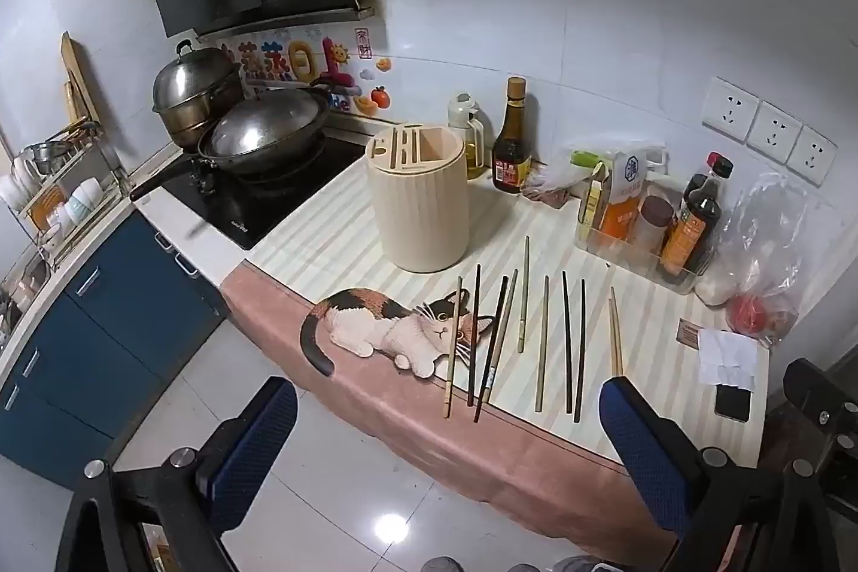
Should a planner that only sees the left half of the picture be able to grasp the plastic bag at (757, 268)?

no

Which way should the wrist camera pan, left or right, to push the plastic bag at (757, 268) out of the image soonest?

left

